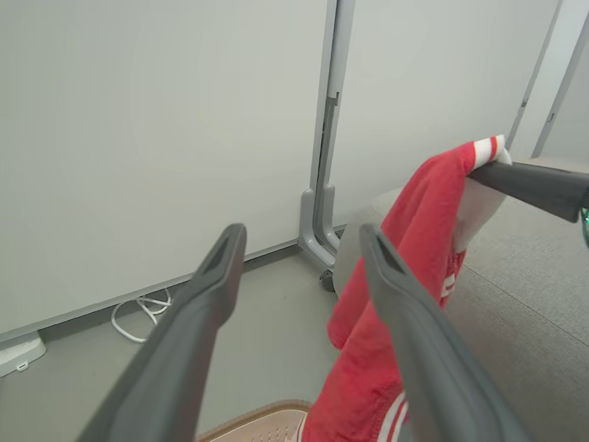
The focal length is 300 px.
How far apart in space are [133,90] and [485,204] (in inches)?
22.49

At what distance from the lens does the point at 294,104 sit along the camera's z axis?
70.4cm

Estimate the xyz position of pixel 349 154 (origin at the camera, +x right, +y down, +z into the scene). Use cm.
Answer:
(16.6, -19.9, 87.9)

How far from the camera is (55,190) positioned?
1.748 ft

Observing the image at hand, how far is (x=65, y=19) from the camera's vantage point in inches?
17.15

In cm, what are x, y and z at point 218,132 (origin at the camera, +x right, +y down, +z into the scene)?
(-15.9, -18.9, 64.0)

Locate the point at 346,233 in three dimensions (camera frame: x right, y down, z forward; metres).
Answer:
(0.111, 0.027, 0.630)

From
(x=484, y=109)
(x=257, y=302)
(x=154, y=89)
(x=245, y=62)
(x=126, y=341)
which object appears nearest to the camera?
(x=154, y=89)

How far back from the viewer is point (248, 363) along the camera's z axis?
2.125 ft

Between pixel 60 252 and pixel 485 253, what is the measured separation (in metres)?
0.741

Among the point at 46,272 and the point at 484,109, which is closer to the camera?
the point at 46,272

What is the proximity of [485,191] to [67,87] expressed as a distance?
23.49 inches

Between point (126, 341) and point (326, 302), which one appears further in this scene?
point (326, 302)

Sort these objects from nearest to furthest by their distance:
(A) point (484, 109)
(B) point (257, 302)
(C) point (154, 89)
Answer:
(C) point (154, 89)
(B) point (257, 302)
(A) point (484, 109)

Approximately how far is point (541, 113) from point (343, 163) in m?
1.034

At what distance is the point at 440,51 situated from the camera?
85.8cm

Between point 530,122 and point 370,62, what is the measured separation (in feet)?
3.295

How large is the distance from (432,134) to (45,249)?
3.697 ft

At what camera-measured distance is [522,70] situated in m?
1.137

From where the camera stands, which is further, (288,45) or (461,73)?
(461,73)

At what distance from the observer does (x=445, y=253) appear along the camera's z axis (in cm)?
17.5

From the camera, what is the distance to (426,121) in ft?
3.233

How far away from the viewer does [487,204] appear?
0.182 m
